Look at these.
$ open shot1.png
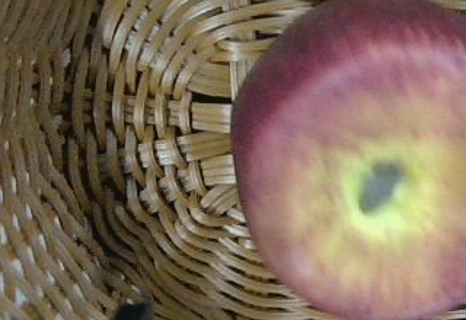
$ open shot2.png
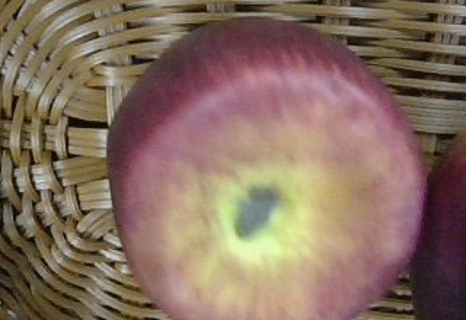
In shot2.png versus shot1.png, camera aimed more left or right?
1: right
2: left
1: right
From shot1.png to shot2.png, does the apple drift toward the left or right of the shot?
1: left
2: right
1: left
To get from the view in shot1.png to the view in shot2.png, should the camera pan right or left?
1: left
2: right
2: right
